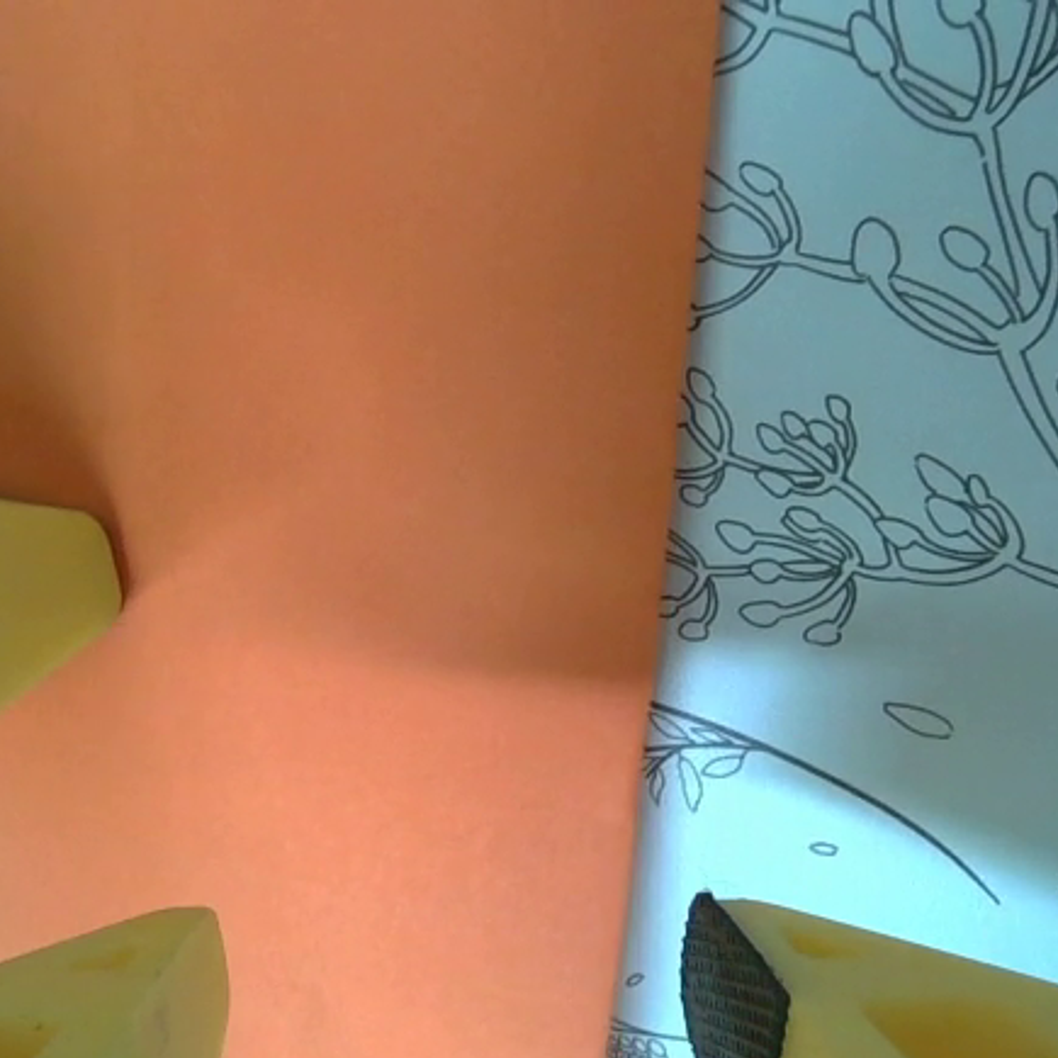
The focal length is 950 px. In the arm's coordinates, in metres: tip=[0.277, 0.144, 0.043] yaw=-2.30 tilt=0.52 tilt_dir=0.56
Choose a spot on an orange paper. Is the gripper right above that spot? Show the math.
Orange paper: pixel (331, 273)
Where the gripper would land: (575, 801)
Offset right in the picture ≈ -0.033 m
Offset up in the picture ≈ 0.063 m
Picture right, in the arm's axes = (cos(yaw), sin(yaw)) = (cos(-2.30), sin(-2.30)) = (-0.666, -0.746)
Picture up, in the arm's axes = (-sin(yaw), cos(yaw)) = (0.746, -0.666)
Move = offset right × picture right + offset up × picture up = -0.033 × (-0.666, -0.746) + 0.063 × (0.746, -0.666) = (0.069, -0.017) m
Target = tip + move = (0.277, 0.144) + (0.069, -0.017) = (0.346, 0.127) m
Distance to move = √(0.069² + (-0.017)²) = 0.071 m
Lined up (within 0.02 m)? 0.071 ≥ 0.02, so no
